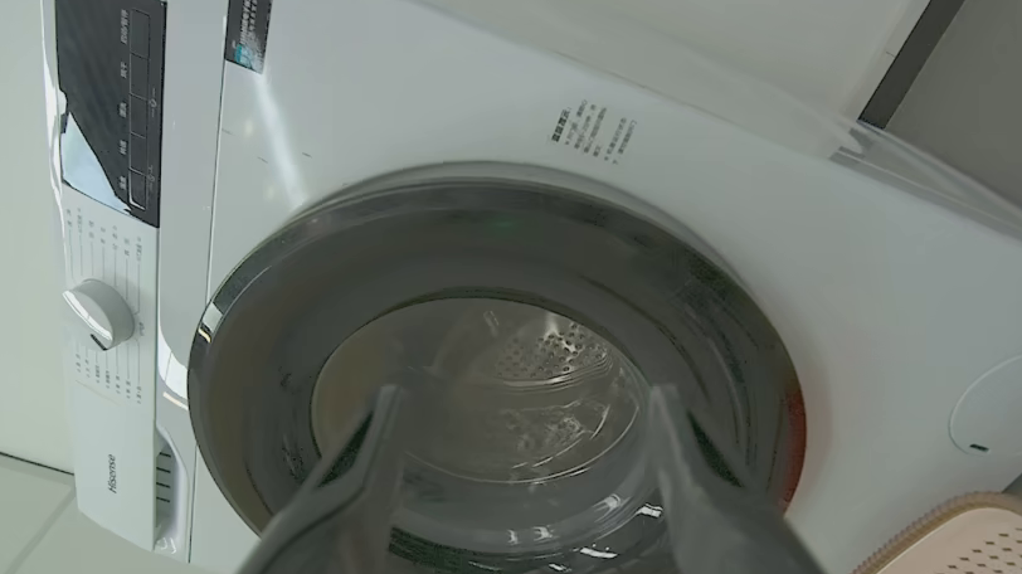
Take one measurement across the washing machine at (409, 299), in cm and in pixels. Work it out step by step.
True size: about 81.0 cm
Opposite edges: (58, 201), (1020, 470)
Apparent size = sqrt((1020 - 58)^2 + (470 - 201)^2) = 999 px
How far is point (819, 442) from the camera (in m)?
0.52
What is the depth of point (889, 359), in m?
0.47
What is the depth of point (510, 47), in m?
0.36
